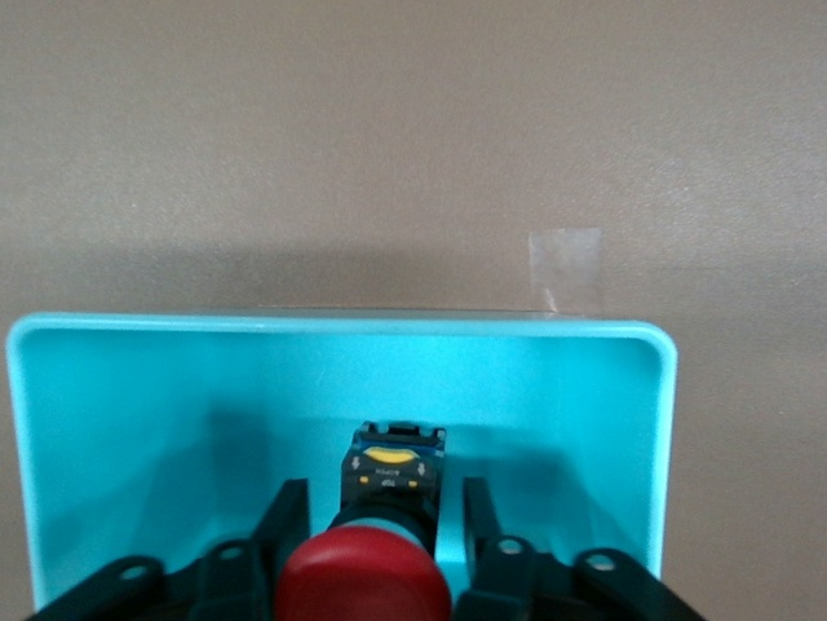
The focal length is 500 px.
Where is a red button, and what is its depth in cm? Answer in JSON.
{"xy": [352, 572], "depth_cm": 10.2}
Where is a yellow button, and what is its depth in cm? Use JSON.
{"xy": [385, 456], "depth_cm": 14.1}
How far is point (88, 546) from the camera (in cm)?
12.9
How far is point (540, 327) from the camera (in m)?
0.11
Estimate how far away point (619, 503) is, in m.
0.12
